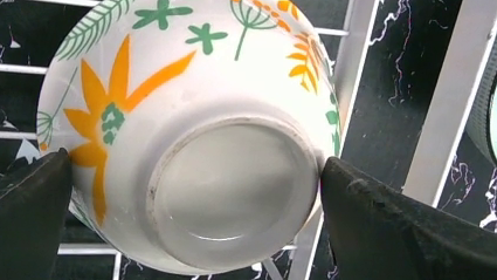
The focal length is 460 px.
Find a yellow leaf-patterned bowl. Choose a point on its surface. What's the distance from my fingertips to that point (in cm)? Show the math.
Where the fingertips would meet: at (194, 161), depth ≈ 14.9 cm
Yellow leaf-patterned bowl: at (188, 94), depth ≈ 12.1 cm
Forward = object depth - fingertip depth = 12.1 - 14.9 = -2.8 cm
Right of the fingertips ≈ -0.1 cm
Down from the fingertips ≈ -2.1 cm
Straight-line distance = sqrt(forward^2 + right^2 + down^2) = sqrt((-2.8)^2 + (-0.1)^2 + (-2.1)^2) = 3.5 cm
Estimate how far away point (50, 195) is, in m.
0.127
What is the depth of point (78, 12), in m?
0.203
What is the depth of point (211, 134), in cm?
12.1
